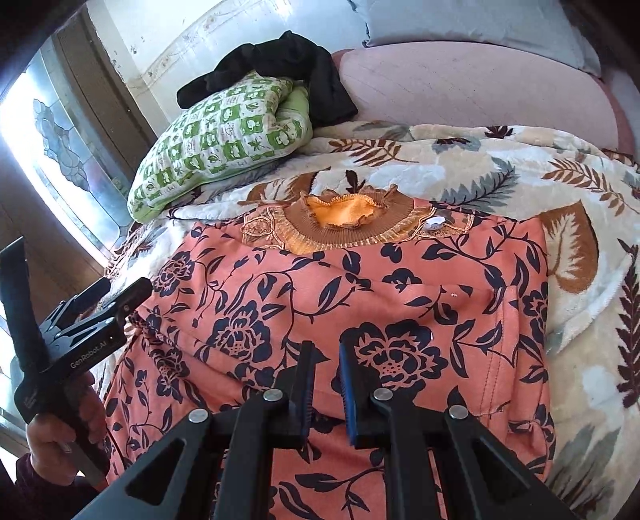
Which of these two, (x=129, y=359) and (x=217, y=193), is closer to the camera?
(x=129, y=359)

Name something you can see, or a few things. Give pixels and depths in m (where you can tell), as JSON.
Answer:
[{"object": "black garment", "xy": [280, 68]}, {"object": "green checked pillow", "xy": [224, 140], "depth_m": 0.368}]

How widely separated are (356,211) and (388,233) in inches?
2.18

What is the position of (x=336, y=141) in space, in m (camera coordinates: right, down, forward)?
(0.022, -0.270, 0.416)

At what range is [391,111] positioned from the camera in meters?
0.362

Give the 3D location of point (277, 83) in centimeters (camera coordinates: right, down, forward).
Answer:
(-9.8, -41.5, 38.1)

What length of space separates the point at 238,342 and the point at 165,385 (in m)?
0.115

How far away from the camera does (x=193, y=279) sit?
10.73 inches

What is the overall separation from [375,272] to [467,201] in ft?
0.507

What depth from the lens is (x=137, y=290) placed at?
159 mm

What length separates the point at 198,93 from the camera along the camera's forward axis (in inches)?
15.35

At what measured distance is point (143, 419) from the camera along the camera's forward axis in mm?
184

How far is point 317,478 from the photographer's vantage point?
0.126 metres

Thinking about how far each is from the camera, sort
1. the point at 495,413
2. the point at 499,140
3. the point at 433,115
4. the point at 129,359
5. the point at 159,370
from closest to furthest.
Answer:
the point at 495,413, the point at 159,370, the point at 129,359, the point at 499,140, the point at 433,115

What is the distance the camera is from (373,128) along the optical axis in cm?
38.8

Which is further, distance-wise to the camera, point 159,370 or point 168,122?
point 168,122

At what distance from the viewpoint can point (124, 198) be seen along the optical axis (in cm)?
75.4

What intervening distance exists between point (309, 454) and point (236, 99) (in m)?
0.536
